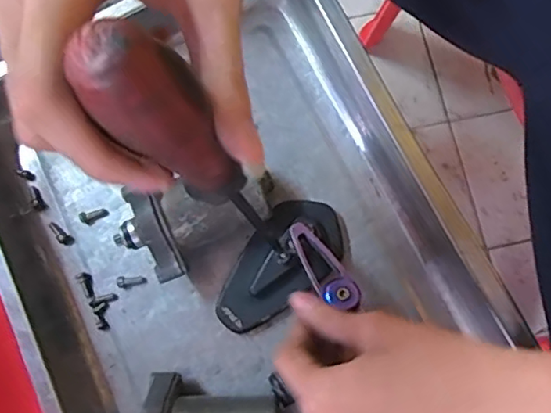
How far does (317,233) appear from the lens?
0.38 metres

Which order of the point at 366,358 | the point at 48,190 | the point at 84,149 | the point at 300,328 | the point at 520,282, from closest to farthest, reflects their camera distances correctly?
the point at 84,149
the point at 366,358
the point at 300,328
the point at 48,190
the point at 520,282

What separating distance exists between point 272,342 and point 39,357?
153 mm

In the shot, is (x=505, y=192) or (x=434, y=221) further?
(x=505, y=192)

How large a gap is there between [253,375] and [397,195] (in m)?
0.16

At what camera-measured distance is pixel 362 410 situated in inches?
9.72

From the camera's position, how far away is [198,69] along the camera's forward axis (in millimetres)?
195

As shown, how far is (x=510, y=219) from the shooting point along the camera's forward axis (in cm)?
82.8

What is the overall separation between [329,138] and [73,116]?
277 mm

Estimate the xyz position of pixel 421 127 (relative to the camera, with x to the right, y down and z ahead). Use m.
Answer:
(0.226, -0.122, 0.866)

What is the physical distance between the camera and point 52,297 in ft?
1.38

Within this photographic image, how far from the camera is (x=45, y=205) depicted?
0.43m

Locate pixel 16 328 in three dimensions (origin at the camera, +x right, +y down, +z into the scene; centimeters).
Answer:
(-16.9, 8.0, 36.5)

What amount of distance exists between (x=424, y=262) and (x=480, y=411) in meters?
0.16

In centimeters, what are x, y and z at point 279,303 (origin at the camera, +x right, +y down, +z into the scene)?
(0.3, 6.7, 38.6)

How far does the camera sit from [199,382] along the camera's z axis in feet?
1.27

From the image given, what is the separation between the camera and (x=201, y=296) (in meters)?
0.40

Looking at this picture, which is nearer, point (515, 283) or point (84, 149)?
point (84, 149)

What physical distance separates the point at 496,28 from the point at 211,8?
0.984 feet

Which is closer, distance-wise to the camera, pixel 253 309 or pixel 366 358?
pixel 366 358

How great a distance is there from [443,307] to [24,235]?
0.31 meters

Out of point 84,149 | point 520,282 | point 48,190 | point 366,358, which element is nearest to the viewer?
point 84,149

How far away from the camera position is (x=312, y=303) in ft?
1.06
